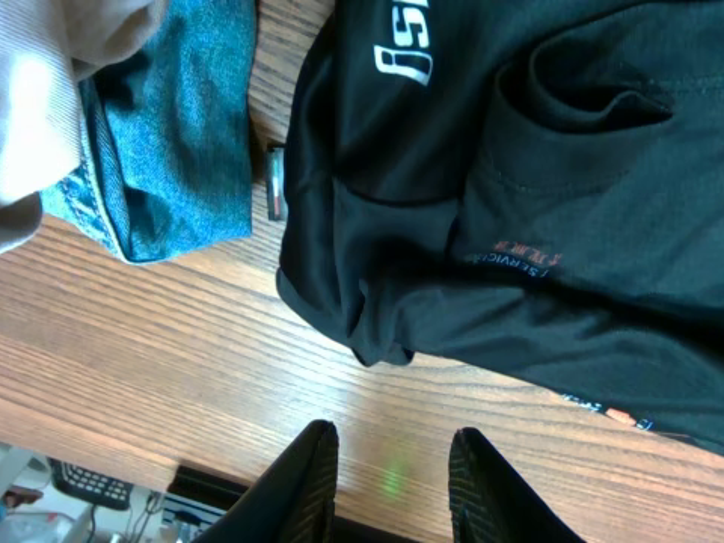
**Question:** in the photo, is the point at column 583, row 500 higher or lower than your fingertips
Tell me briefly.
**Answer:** In the photo, the point at column 583, row 500 appears lower than the fingertips.

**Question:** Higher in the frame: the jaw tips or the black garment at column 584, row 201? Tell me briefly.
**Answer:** In the frame, the black garment at column 584, row 201 appears higher than the jaw tips.

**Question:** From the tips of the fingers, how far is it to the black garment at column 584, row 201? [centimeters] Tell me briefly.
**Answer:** About 10.4 cm from the black garment.

